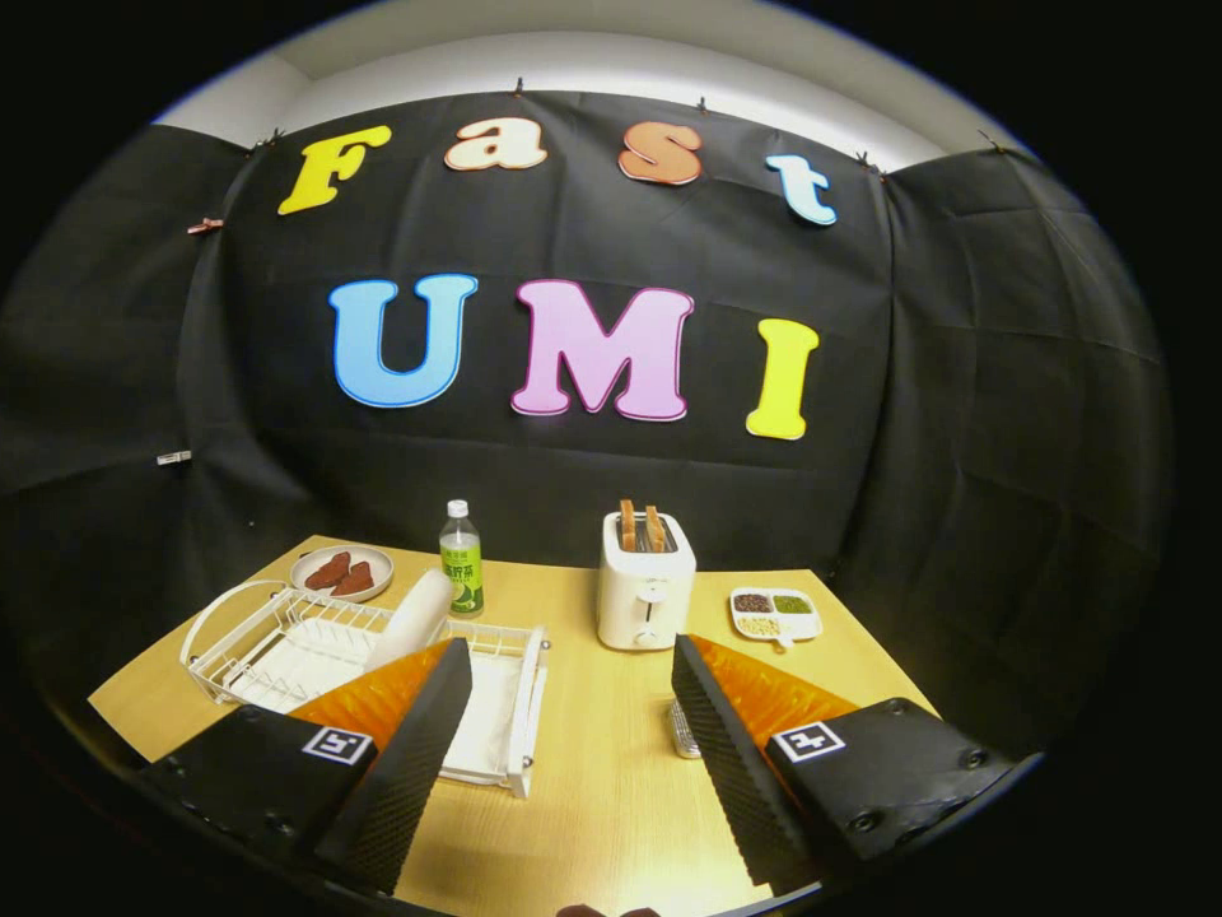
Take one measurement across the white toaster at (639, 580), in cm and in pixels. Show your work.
True size: about 11.9 cm
Opposite edges: (600, 578), (692, 584)
Size in pixels = sqrt((692 - 600)^2 + (584 - 578)^2) = 92 px
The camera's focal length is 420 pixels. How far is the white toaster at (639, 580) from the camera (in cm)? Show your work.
Depth = focal length * true size / size in pixels = 420 * 11.9 / 92 = 54.3 cm
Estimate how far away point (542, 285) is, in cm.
69.9
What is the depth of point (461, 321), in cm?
70.4
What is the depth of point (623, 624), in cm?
52.0
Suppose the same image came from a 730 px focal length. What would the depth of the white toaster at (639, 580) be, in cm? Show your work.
Depth = focal length * true size / size in pixels = 730 * 11.9 / 92 = 94.4 cm
